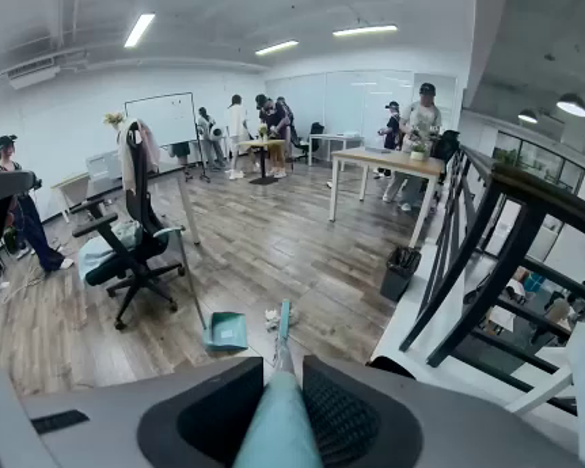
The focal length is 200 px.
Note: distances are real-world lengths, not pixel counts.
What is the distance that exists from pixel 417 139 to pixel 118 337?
3.33 meters

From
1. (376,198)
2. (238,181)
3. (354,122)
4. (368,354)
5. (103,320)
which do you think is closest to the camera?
(368,354)

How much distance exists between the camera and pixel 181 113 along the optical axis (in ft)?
10.94

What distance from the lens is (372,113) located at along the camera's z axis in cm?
444.0

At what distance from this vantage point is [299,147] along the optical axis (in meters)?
5.38

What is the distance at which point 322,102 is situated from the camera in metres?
5.08

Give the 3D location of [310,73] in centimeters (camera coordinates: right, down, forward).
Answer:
(49.5, -438.0, 490.0)

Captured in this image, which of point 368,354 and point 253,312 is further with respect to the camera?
point 253,312

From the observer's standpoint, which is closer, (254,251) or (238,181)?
(254,251)

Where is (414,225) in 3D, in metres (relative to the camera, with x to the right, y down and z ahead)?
(1.488, -0.123, 2.300)

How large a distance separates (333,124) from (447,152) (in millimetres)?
3275

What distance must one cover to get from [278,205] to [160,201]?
210.0cm

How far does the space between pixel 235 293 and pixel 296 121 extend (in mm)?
5873

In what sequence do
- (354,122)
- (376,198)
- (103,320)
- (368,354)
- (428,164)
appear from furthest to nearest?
(354,122) > (376,198) > (428,164) > (103,320) > (368,354)

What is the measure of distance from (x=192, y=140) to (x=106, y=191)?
119.11 inches

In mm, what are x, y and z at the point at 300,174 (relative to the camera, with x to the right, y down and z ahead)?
(174, -1269, 4289)

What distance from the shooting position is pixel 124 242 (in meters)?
0.98

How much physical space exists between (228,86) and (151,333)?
6.57 meters

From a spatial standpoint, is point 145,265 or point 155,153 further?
point 145,265

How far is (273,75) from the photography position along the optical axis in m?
5.57

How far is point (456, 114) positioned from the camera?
3350 mm

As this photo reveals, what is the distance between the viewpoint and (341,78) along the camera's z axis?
176.35 inches

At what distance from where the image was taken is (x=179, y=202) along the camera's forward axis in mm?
3032
